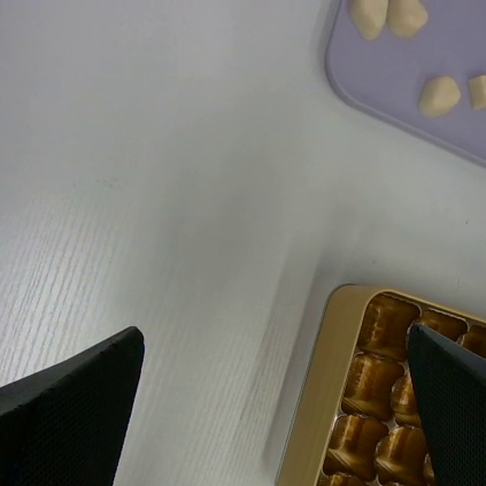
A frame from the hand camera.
Sweeping your eyes across from the right edge, would the lilac tray located at [378, 75] be seen after or before the midpoint? Answer: before
Turning the camera which way, left or right, would succeed in moving the lilac tray located at [378, 75] toward the centre of the frame? Answer: right
